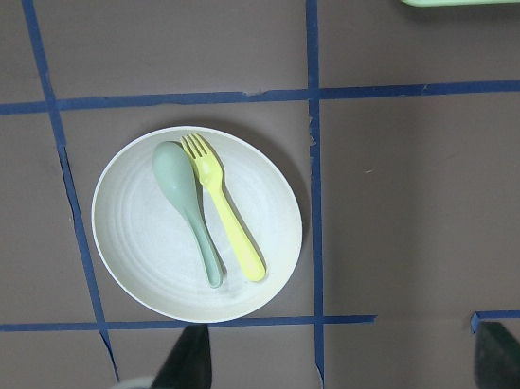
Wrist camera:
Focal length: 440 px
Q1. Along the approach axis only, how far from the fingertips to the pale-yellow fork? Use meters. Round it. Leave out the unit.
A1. 0.27

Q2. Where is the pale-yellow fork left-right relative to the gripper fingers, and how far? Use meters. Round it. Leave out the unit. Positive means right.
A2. -0.10

